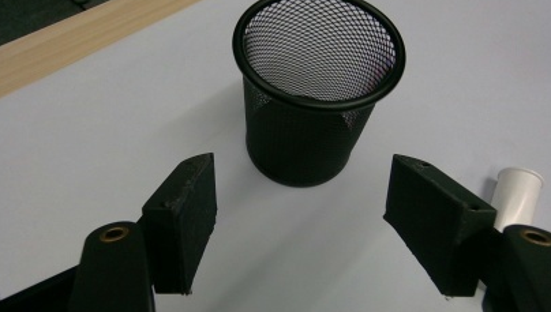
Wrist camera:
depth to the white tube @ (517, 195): 7.8 inches
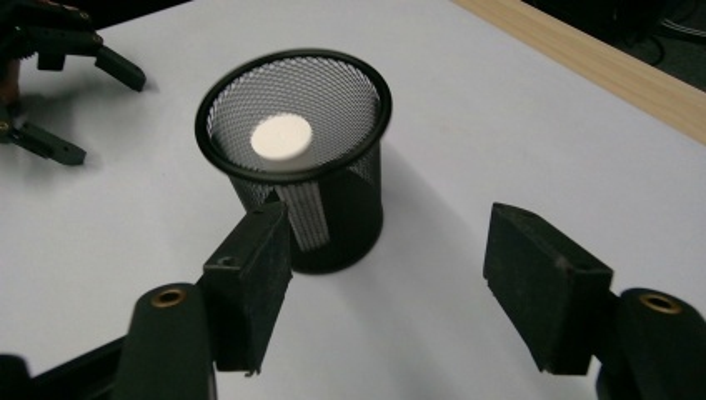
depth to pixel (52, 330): 8.3 inches
